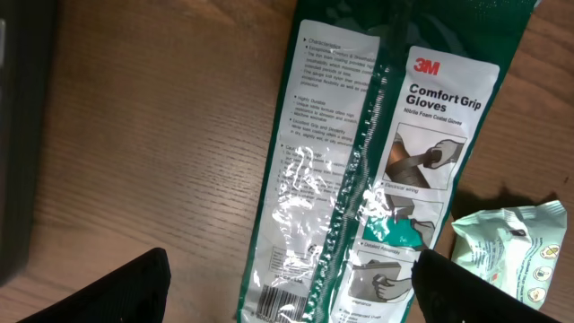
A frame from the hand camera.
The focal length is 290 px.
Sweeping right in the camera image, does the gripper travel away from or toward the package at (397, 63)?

toward

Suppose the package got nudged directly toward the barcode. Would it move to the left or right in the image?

left

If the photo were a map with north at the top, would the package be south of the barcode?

no

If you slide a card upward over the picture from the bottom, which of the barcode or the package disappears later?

the package

